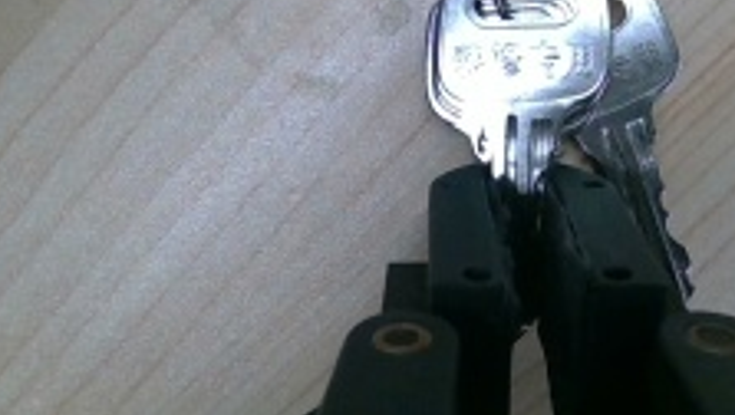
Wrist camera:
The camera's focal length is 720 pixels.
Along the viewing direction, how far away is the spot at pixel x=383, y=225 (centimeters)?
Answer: Somewhere near 11.2 centimeters.
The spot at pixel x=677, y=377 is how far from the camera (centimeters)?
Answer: 6.5 centimeters.
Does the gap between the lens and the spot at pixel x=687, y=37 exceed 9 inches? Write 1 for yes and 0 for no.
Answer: 0
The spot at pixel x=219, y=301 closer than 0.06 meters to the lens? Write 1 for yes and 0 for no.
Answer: 0
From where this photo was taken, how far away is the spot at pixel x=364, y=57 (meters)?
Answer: Looks like 0.110 meters.
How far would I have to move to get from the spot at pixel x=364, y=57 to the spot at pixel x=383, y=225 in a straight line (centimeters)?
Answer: Close to 2.6 centimeters.
